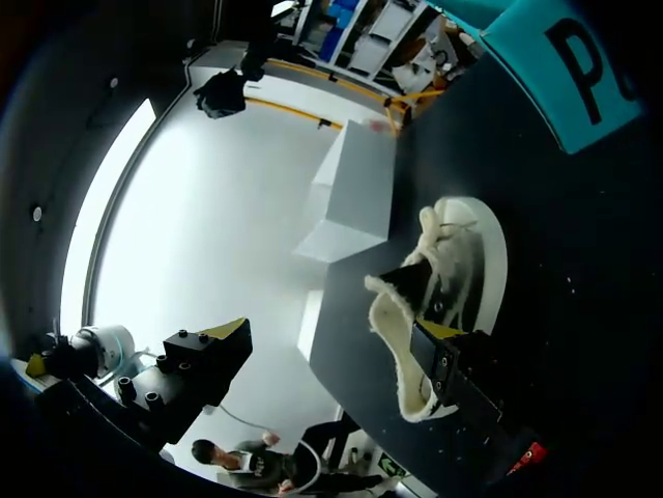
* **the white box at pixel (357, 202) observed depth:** 44.6 cm.
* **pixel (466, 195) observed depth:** 26.2 cm.
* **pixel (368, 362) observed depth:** 37.7 cm.
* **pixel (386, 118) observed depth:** 196.8 cm.
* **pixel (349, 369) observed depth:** 43.3 cm.
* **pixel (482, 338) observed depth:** 7.2 cm.
